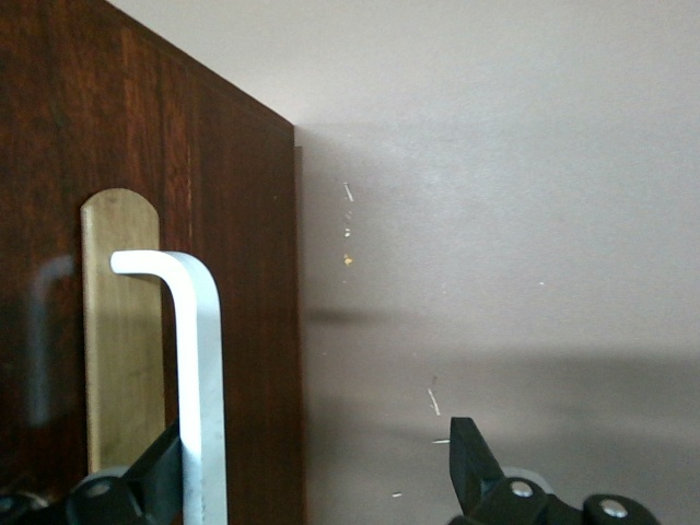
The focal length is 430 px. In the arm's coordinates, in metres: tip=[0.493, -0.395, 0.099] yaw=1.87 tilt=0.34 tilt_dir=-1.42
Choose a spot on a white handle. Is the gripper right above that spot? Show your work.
White handle: at (190, 283)
Going straight down, the gripper lands at: (395, 358)
Gap right in the picture ≈ -0.025 m
Gap up in the picture ≈ 0.059 m
Picture right, in the arm's axes = (cos(yaw), sin(yaw)) = (cos(1.87), sin(1.87)) = (-0.295, 0.956)
Picture up, in the arm's axes = (-sin(yaw), cos(yaw)) = (-0.956, -0.295)
Move = gap right × picture right + gap up × picture up = -0.025 × (-0.295, 0.956) + 0.059 × (-0.956, -0.295) = (-0.049, -0.041) m
New position = tip + move = (0.493, -0.395) + (-0.049, -0.041) = (0.444, -0.436) m
Distance to move = √((-0.049)² + (-0.041)²) = 0.064 m
Lined up (within 0.02 m)? 0.064 ≥ 0.02, so no
